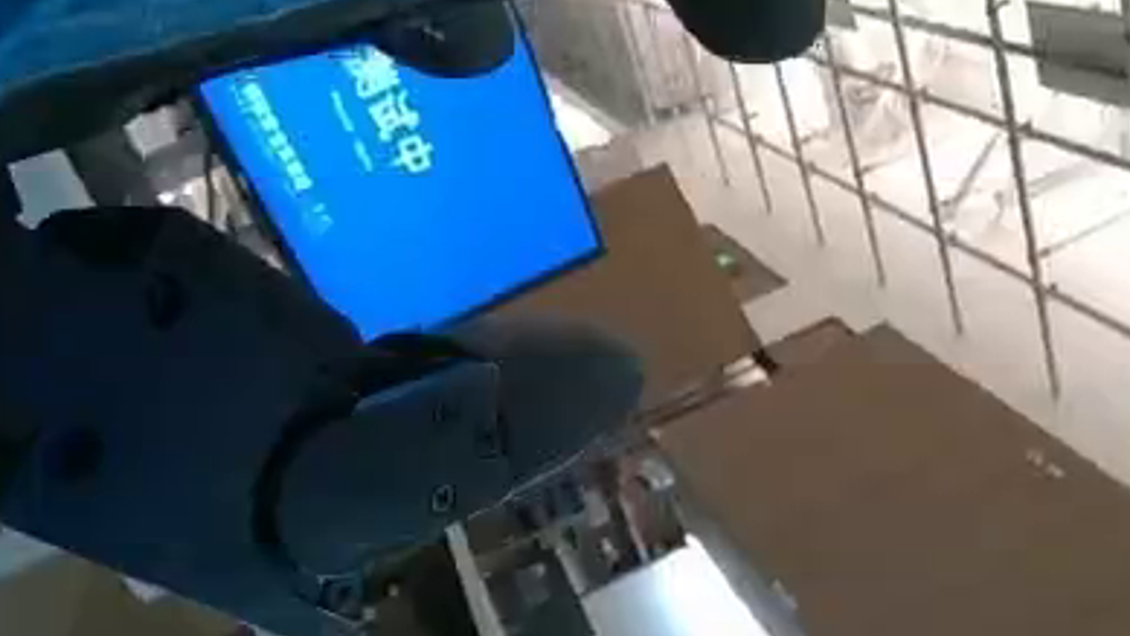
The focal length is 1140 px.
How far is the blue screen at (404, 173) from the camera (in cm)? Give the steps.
Actual span: about 36.2 cm
Endpoints: (270, 222), (557, 118)
Span in the image = sqrt((557 - 270)^2 + (222 - 118)^2) = 305 px
Distance = focal length * actual span / span in the image = 1140 * 36.2 / 305 = 135.3 cm
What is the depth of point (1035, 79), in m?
3.54
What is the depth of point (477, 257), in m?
1.43
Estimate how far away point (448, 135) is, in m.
1.36
